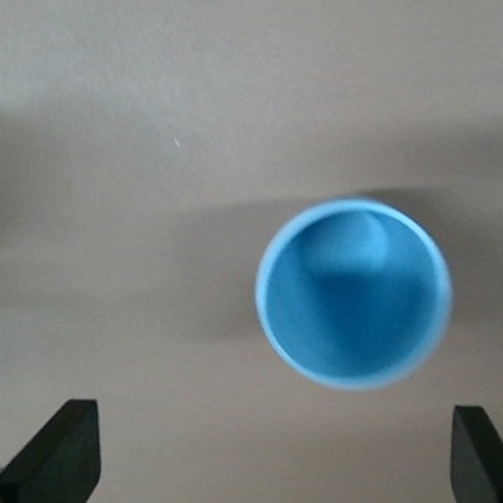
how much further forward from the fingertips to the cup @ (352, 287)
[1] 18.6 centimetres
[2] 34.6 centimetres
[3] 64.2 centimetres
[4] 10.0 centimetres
[1]
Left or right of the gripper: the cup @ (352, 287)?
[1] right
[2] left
[1]
